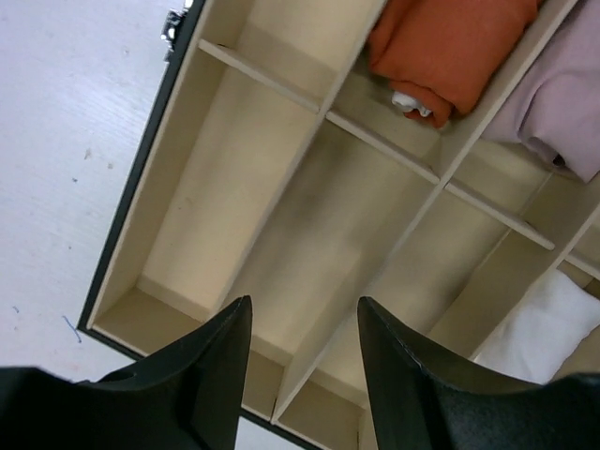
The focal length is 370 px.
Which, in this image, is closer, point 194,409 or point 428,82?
point 194,409

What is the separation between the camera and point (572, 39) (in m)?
0.126

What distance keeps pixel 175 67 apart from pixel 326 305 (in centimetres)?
15.6

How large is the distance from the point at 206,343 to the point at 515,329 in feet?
0.515

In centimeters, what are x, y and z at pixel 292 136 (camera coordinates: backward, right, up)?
(-19.9, -0.8, 5.1)

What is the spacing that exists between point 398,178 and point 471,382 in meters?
0.144

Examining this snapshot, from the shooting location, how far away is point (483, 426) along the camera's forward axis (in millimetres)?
48

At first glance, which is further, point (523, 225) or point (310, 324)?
point (310, 324)

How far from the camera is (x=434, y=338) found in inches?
8.55

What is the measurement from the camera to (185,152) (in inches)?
7.83

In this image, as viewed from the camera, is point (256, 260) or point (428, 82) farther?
point (256, 260)

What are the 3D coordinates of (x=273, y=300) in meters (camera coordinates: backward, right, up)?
(-0.238, -0.022, -0.045)

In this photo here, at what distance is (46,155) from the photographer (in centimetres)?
22.3

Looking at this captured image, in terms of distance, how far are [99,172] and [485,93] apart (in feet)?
0.698

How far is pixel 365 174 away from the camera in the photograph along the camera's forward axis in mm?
201

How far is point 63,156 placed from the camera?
0.727ft

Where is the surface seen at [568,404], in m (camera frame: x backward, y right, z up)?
(-0.034, 0.024, -0.016)

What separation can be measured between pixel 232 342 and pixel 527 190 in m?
0.168

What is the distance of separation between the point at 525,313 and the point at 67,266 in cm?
28.1

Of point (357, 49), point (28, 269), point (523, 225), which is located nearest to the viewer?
point (357, 49)

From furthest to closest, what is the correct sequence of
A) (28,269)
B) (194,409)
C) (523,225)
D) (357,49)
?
(28,269), (523,225), (357,49), (194,409)

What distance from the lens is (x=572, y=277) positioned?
0.183m

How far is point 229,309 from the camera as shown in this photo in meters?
0.120
